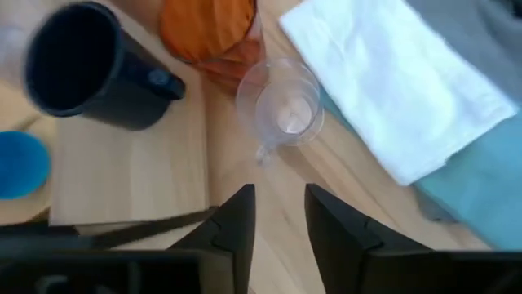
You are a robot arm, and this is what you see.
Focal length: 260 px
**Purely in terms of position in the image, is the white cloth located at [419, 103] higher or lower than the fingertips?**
higher

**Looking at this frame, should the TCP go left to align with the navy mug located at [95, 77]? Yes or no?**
yes

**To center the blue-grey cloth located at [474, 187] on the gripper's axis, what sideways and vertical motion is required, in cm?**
17.3 cm right, then 5.3 cm down

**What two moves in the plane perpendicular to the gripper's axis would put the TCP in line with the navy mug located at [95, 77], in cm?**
18.9 cm left, then 2.9 cm up

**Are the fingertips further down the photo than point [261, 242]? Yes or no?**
no

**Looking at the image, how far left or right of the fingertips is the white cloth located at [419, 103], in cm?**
14.3 cm right

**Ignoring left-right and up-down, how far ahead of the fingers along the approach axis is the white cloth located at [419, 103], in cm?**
15.4 cm

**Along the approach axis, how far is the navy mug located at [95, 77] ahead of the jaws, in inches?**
7.9 in

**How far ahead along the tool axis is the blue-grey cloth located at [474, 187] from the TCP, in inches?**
4.0 in

